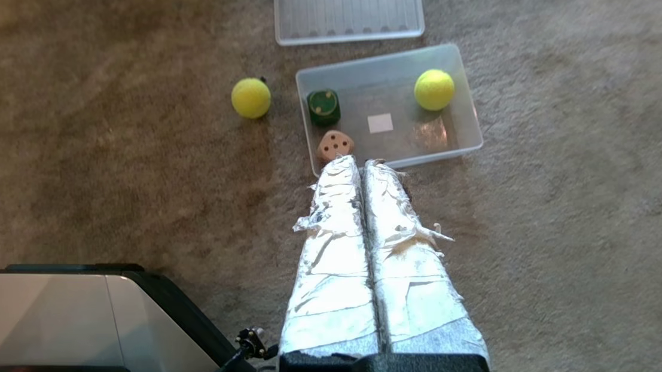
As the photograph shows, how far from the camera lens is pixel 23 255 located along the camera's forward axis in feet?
2.123

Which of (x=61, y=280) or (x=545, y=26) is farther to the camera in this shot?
(x=545, y=26)

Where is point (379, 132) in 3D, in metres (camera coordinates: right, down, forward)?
(0.083, -0.093, 0.672)

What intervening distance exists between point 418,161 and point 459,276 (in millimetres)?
199

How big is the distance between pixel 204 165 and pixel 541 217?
1.906 feet

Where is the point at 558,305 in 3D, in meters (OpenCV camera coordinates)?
(0.367, 0.193, 0.616)

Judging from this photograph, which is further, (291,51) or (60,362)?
(291,51)

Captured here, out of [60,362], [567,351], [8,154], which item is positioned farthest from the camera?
[8,154]

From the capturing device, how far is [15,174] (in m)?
0.675

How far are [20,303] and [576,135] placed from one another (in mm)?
823

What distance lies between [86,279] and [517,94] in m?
0.702

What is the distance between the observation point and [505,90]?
68.7 cm

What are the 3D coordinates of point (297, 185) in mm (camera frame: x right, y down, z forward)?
(-58, -1, 660)

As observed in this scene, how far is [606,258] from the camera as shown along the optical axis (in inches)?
24.78

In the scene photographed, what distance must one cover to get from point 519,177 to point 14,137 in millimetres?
899

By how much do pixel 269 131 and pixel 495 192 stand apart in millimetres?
402

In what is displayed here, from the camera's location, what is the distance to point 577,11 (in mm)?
717

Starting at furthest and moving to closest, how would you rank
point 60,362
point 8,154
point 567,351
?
point 8,154 > point 567,351 > point 60,362

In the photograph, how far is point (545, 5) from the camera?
0.720 m

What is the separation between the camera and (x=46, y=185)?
2.197ft

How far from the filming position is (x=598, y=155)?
26.08 inches

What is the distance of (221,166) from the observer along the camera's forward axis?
2.194ft
